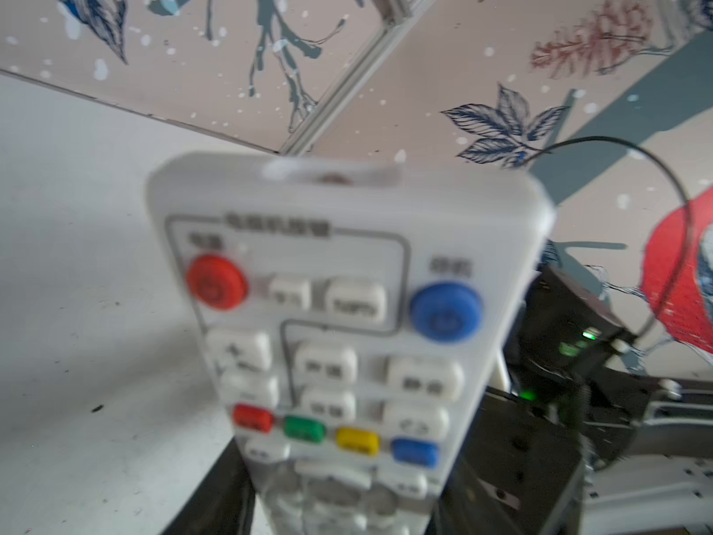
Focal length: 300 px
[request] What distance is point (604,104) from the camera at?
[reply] Approximately 548 mm.
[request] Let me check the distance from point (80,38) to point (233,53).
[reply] Straight line: 221 mm.
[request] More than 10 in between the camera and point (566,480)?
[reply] no
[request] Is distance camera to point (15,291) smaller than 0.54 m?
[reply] yes
